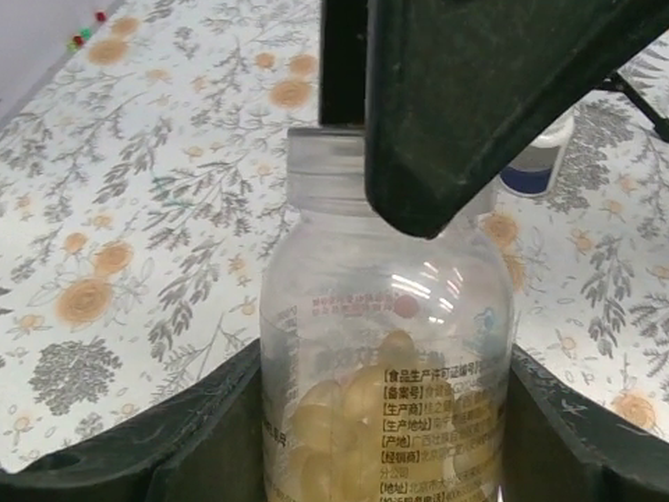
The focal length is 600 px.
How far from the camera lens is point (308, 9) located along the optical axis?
652 mm

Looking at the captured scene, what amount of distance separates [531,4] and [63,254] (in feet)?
1.603

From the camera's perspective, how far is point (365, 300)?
0.102 meters

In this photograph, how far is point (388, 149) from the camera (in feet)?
0.286

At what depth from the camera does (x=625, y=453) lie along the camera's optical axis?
0.074m

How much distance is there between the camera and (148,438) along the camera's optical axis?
85 millimetres

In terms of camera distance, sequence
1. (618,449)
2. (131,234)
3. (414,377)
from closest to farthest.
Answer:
(618,449)
(414,377)
(131,234)

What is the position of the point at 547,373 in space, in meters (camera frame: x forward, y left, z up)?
(0.114, -0.042, -0.024)

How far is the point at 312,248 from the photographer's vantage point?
107 millimetres

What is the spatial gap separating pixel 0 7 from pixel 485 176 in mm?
630

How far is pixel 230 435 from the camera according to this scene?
101 millimetres

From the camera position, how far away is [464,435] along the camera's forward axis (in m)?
0.105

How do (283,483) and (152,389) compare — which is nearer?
(283,483)

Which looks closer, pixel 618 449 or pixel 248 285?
pixel 618 449

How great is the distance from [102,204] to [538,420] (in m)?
0.493

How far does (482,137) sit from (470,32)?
0.047 ft

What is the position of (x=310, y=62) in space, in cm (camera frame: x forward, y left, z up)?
(60.6, 2.2, 18.6)

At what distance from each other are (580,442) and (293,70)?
564 mm

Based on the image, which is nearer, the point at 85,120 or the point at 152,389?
the point at 152,389

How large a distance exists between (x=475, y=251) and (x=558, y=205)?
1.335 ft

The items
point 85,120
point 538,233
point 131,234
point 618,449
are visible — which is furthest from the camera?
point 85,120

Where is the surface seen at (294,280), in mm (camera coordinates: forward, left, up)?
(106, 7, -5)

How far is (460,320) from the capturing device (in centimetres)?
10.2
